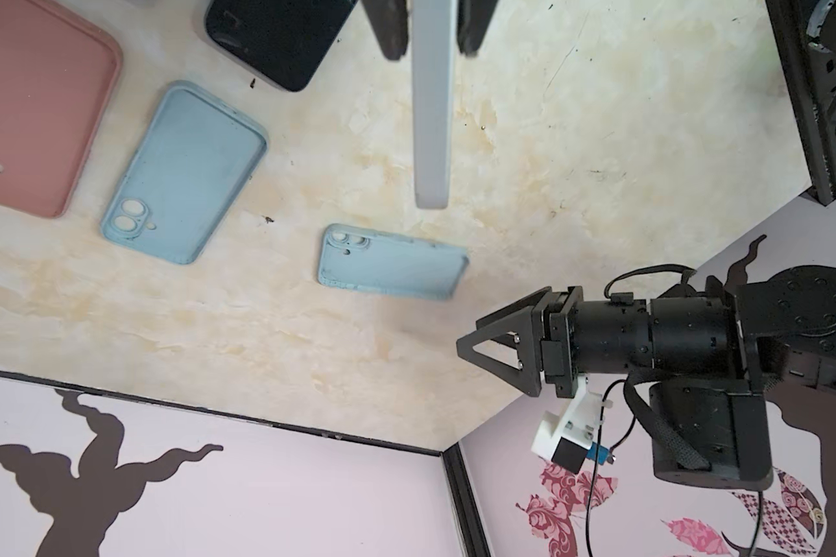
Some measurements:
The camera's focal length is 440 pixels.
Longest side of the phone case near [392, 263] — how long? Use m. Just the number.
0.167

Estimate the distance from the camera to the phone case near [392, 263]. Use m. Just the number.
0.473

